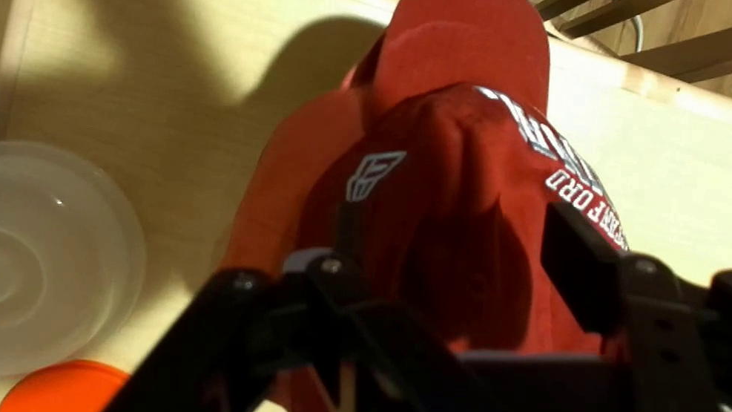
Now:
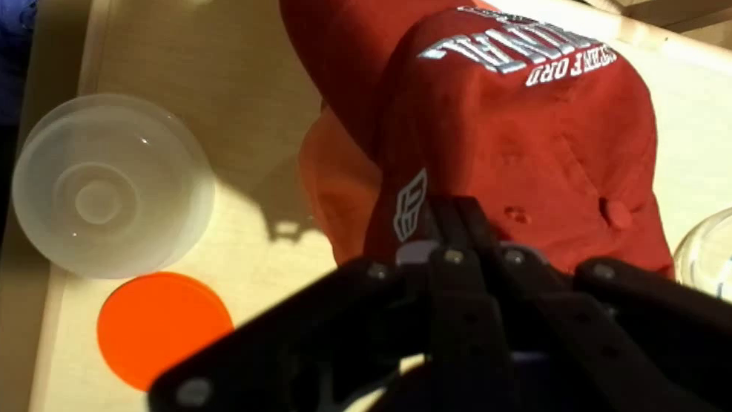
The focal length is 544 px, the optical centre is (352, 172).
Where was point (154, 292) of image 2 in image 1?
[67, 385]
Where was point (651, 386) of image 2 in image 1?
on the gripper
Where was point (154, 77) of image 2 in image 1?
[77, 122]
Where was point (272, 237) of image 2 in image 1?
hidden
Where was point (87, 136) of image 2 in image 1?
out of view
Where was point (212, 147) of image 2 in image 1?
[146, 207]
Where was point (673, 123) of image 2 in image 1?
[686, 185]
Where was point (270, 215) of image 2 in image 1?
hidden
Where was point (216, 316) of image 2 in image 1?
out of view
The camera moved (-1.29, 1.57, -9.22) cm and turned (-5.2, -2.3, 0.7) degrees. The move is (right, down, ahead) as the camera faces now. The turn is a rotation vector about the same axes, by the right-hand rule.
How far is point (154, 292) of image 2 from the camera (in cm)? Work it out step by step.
In image 1: (67, 385)
Lens distortion: small
Without the rotation = (67, 385) rotated by (5.2, 2.3, -0.7) degrees = (105, 329)
Disparity in x = 105 − 154 = -49 px
Pixels from centre = 105 − 352 = -247 px
Depth = (focal length × move right − pixels from centre × move ahead) ÷ disparity = (544 × (-1.29) − (-247) × (-9.22)) ÷ (-49) = (-701.76 − 2277.34) ÷ (-49) = -2979.1 ÷ (-49) = 60.8 cm
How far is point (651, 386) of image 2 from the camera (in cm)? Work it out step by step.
In image 1: it moves with the camera, so can't triangulate
Estimated depth ≈ 7.8 cm
